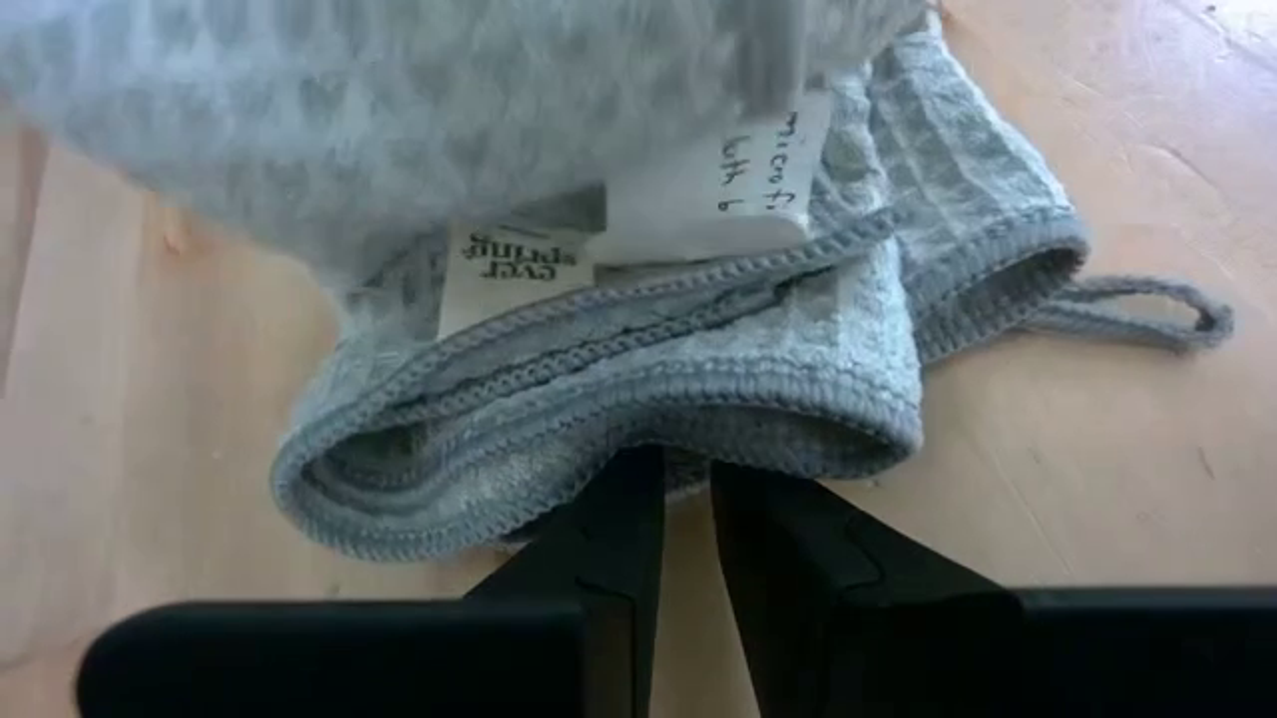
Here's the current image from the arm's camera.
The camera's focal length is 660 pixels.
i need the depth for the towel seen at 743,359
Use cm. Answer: 7.8 centimeters.
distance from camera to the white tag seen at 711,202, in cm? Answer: 7.8 centimeters.
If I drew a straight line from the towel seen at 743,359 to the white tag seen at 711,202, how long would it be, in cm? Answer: 1.9 centimeters.
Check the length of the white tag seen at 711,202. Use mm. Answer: 30 millimeters.
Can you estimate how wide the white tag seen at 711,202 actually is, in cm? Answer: 1.5 centimeters.
